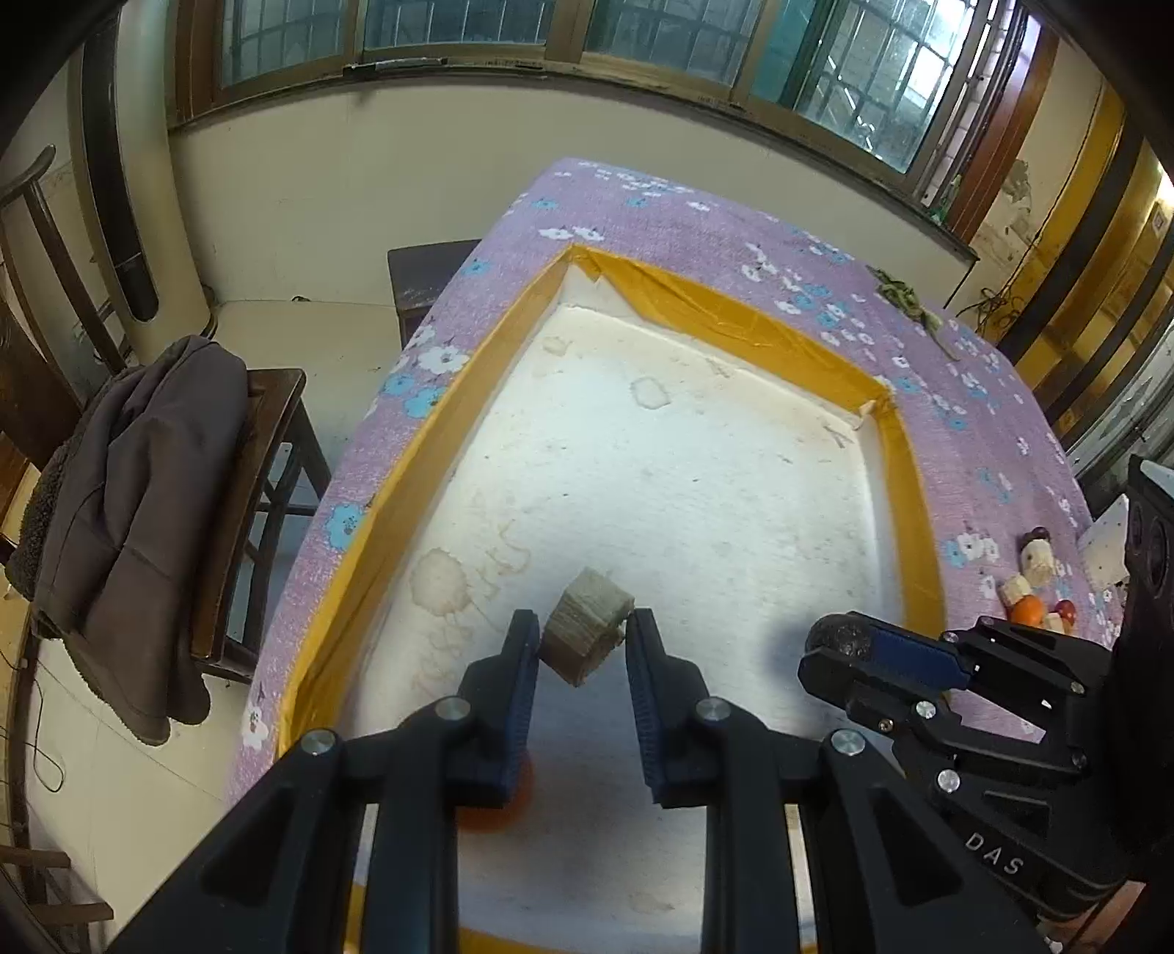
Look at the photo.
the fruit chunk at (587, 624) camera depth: 11cm.
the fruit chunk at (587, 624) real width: 2cm.
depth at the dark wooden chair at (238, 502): 43cm.
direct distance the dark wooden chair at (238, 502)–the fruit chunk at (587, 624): 53cm.
